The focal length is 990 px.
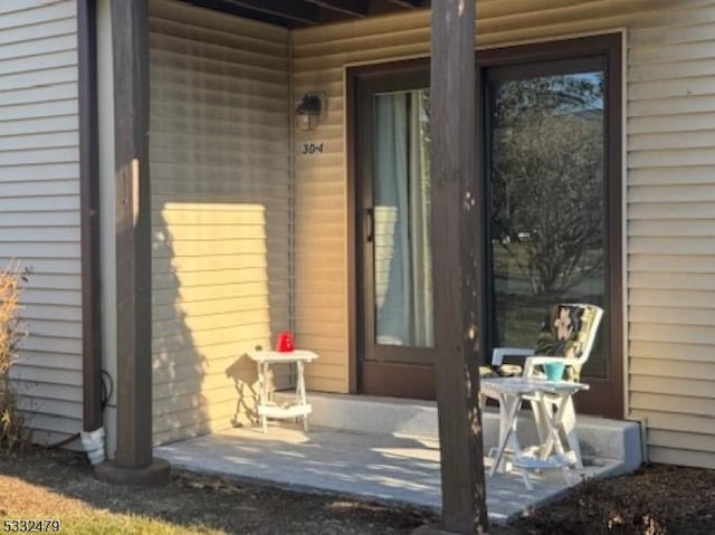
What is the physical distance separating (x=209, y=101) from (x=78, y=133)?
2.63ft

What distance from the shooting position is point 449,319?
3.67 meters

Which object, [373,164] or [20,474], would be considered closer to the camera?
[20,474]

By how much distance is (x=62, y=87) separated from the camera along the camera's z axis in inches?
216

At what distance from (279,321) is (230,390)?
0.59m

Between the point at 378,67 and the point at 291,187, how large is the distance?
951 millimetres

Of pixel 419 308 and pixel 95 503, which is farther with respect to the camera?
pixel 419 308

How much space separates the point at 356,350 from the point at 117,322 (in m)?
1.71

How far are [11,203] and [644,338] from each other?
11.9ft

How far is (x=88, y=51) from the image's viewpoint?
5219mm

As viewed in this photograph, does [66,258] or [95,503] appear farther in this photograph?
[66,258]

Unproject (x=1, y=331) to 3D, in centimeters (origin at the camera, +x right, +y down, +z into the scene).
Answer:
(-189, 34, 525)

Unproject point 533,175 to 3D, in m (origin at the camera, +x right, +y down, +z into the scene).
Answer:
(0.98, -0.51, 5.50)

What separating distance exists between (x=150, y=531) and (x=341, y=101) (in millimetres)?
3075

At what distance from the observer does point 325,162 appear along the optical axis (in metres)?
6.17

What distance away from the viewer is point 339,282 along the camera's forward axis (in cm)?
612

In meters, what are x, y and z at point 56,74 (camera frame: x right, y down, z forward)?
(-1.68, -1.08, 5.51)

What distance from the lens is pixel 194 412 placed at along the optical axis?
563 centimetres

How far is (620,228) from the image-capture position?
16.7 ft

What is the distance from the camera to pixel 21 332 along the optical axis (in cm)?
568

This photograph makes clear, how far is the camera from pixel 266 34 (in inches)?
243
